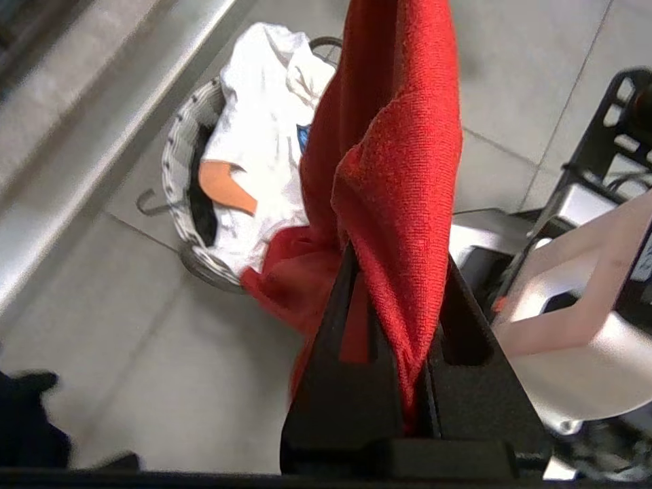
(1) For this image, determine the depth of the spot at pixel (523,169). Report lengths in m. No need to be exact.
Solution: 1.09 m
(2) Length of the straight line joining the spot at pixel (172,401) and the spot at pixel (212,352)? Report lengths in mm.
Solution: 124 mm
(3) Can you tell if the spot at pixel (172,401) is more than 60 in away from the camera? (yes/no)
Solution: No
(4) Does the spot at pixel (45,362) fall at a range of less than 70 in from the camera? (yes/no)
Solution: Yes
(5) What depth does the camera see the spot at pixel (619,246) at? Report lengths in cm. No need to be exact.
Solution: 32 cm
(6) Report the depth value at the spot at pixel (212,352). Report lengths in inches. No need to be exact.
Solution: 38 in
